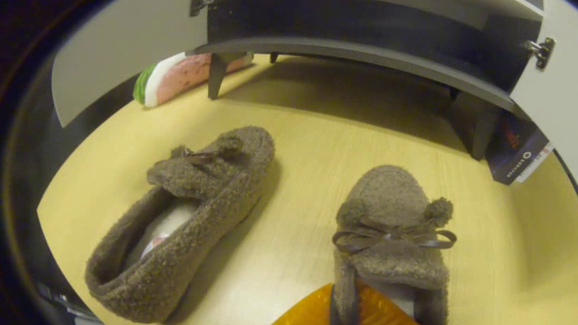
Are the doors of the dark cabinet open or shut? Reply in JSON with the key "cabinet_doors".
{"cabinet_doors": "open"}

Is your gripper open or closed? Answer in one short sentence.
I can't tell, because only an orange piece at the bottom edge is in view, and it may be part of my gripper.

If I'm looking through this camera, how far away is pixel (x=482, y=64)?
Around 27.8 cm.

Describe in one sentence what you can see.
A pair of fuzzy grey-brown slippers with bows and pom-poms sits on a light wooden surface in front of a dark cabinet with white doors, with a watermelon-patterned item and a dark box nearby.

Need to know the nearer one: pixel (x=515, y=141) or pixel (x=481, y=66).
Pixel (x=515, y=141).

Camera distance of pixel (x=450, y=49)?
Around 34.5 cm.

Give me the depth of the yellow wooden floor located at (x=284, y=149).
Around 26.2 cm.

